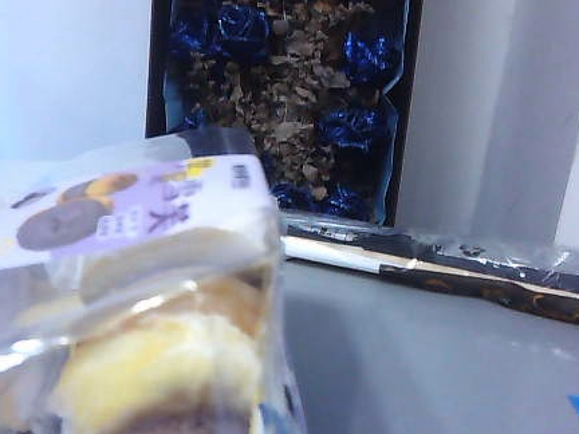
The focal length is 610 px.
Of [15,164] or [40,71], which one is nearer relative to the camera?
[15,164]

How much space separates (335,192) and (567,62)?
196 mm

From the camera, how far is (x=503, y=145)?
58.9cm

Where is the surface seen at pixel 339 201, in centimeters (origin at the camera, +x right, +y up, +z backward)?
(4.1, 1.3, -50.4)

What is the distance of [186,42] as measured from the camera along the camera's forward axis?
0.508 meters

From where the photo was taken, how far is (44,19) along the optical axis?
1.985 ft

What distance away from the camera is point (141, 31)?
60.8 centimetres

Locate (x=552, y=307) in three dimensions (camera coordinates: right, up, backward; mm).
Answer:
(108, -37, -258)

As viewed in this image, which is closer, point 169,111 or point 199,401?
point 199,401

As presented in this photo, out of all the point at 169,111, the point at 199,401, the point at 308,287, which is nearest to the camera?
the point at 199,401

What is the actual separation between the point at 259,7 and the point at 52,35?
23.5cm

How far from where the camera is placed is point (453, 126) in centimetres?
63.0

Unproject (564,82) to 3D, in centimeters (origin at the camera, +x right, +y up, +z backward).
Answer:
(20.6, 10.1, -47.4)

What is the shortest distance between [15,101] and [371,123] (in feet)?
1.245

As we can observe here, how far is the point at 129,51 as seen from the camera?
2.012 ft

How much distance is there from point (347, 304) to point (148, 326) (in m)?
0.167

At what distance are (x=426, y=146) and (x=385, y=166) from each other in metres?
0.151

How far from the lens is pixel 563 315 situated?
25.8cm

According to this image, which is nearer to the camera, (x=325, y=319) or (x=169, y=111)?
(x=325, y=319)

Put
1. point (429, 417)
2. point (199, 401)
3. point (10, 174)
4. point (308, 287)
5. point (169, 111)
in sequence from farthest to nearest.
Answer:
point (169, 111) → point (10, 174) → point (308, 287) → point (429, 417) → point (199, 401)

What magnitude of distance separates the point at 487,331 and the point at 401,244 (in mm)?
70

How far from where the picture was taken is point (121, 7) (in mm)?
602

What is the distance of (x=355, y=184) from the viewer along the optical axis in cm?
50.5
